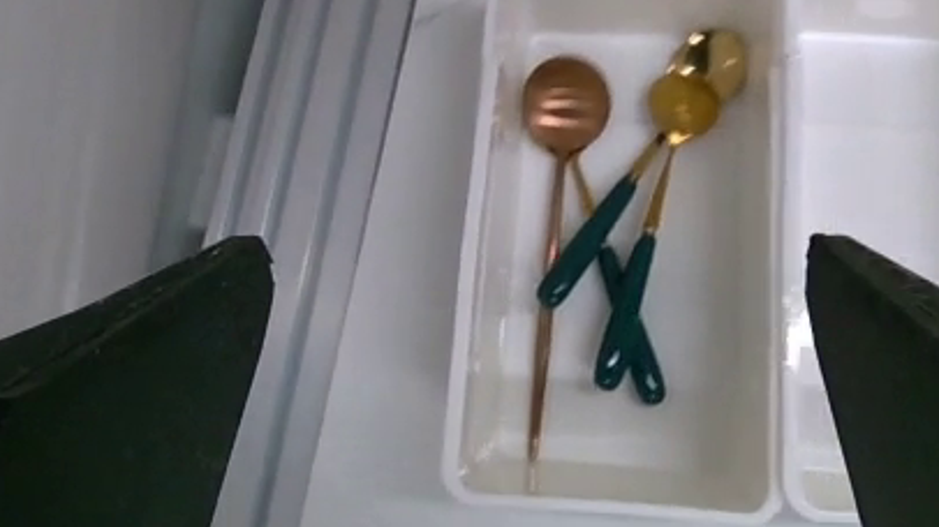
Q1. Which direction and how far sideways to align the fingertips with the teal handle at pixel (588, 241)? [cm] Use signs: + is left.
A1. -1.8

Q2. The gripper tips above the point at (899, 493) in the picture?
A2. yes

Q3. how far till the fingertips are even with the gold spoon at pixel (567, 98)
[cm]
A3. 25.1

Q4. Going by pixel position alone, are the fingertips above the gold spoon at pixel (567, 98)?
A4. no

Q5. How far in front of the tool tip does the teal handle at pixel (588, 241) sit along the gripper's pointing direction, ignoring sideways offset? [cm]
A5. 18.1

